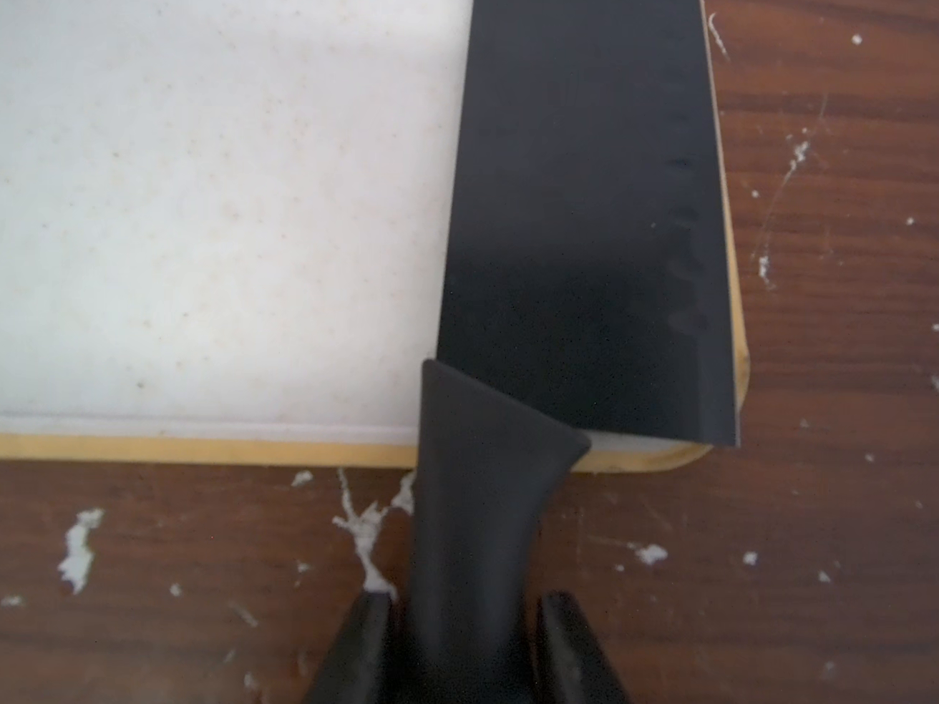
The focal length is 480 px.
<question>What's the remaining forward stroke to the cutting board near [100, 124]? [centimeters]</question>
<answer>6.5 cm</answer>
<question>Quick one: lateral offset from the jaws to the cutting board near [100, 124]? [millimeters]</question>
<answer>left 87 mm</answer>
